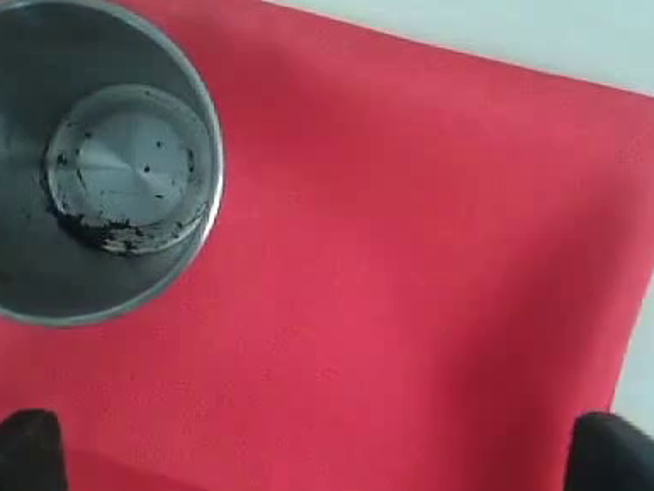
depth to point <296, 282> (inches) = 11
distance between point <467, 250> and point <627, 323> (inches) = 2
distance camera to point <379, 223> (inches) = 11
